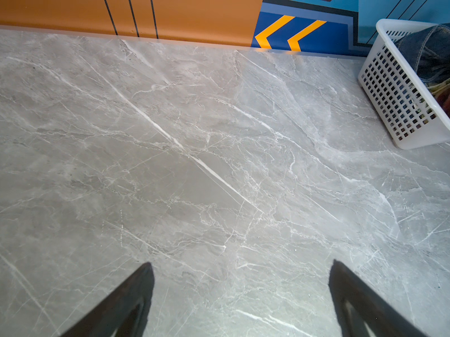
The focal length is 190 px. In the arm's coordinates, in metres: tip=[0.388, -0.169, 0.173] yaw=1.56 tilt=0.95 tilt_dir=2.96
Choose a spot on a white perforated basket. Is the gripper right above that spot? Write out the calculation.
White perforated basket: at (419, 125)
Spot straight below the gripper: (211, 270)
Offset right in the picture: about 0.346 m
Offset up in the picture: about 0.209 m
Picture right, in the arm's axes = (cos(yaw), sin(yaw)) = (cos(1.56), sin(1.56)) = (0.011, 1.000)
Picture up, in the arm's axes = (-sin(yaw), cos(yaw)) = (-1.000, 0.011)
Move = offset right * picture right + offset up * picture up = 0.346 * (0.011, 1.000) + 0.209 * (-1.000, 0.011) = (-0.205, 0.348) m
New position = tip + move = (0.388, -0.169) + (-0.205, 0.348) = (0.183, 0.179) m
Length of the move = sqrt((-0.205)^2 + 0.348^2) = 0.404 m
Lined up (within 0.02 m)? 0.404 >= 0.02, so no
